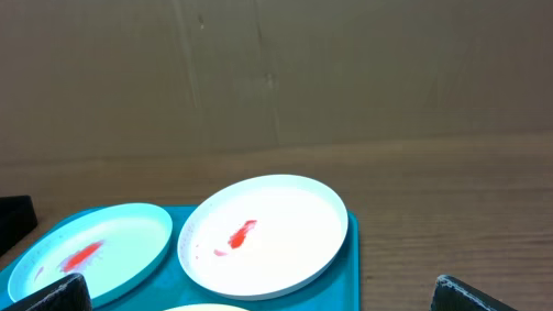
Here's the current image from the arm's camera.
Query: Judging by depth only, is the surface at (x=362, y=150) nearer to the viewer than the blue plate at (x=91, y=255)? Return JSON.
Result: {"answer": false}
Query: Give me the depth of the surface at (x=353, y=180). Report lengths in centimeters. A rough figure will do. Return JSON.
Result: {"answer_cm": 51}
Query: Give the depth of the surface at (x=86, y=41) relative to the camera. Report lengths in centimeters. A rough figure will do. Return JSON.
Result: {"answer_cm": 67}
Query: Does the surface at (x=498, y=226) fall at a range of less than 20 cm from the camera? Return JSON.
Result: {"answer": false}
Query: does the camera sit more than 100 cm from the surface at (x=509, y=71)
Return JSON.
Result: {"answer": false}
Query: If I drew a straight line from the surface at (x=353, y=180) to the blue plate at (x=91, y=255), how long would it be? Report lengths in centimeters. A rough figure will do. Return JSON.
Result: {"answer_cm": 36}
